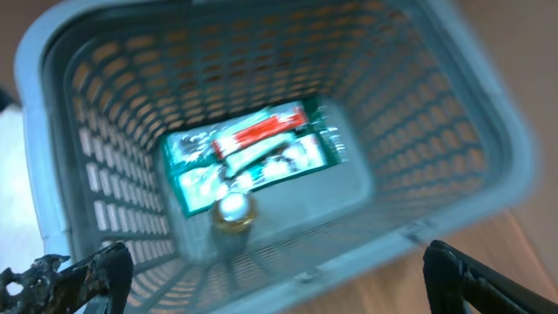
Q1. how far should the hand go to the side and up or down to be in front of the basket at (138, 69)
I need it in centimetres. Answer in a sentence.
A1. Before approaching the basket, the arm must first move 15.7 centimetres to the left and 2.3 centimetres up.

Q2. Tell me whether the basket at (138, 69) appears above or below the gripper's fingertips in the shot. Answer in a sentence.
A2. In the shot, the basket at (138, 69) is above the gripper's fingertips.

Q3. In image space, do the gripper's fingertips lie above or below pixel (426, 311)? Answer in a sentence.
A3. The gripper's fingertips appear above pixel (426, 311) in the photo.

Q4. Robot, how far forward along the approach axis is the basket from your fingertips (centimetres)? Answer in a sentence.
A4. In the gripper's forward direction, the gap from the tips to the basket measures 25.1 centimetres.

